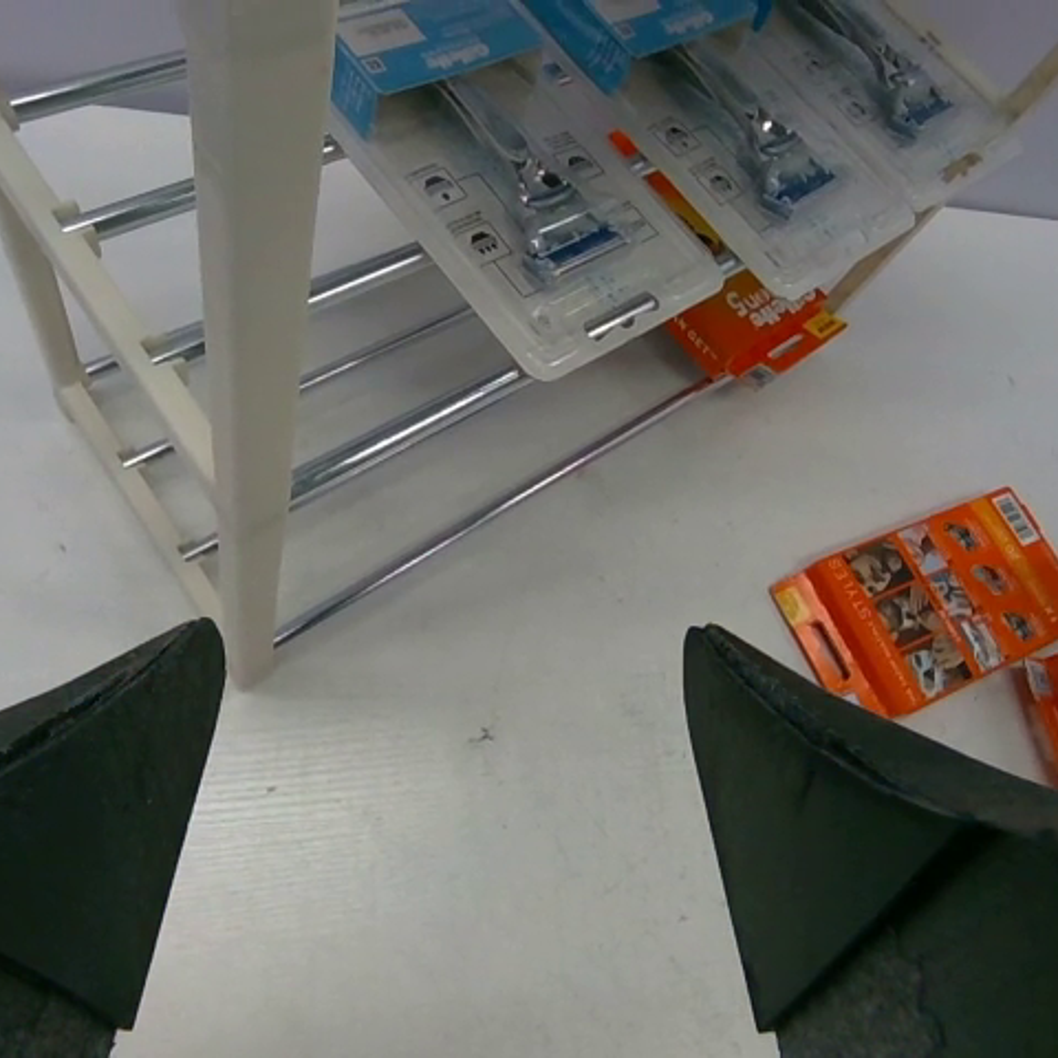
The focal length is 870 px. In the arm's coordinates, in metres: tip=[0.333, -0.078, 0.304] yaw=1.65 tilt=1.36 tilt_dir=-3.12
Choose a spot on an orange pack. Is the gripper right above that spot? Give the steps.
Orange pack: at (909, 616)
Where the gripper would land: (325, 849)
Gap right in the picture ≈ 0.321 m
Gap up in the picture ≈ 0.138 m
Picture right, in the arm's axes = (cos(yaw), sin(yaw)) = (cos(1.65), sin(1.65)) = (-0.079, 0.997)
Picture up, in the arm's axes = (-sin(yaw), cos(yaw)) = (-0.997, -0.079)
Move = gap right · picture right + gap up · picture up = 0.321 · (-0.079, 0.997) + 0.138 · (-0.997, -0.079) = (-0.163, 0.309) m
Target = tip + move = (0.333, -0.078) + (-0.163, 0.309) = (0.170, 0.231) m
Distance to move = √((-0.163)² + 0.309²) = 0.349 m
Lined up (within 0.02 m)? 0.349 ≥ 0.02, so no
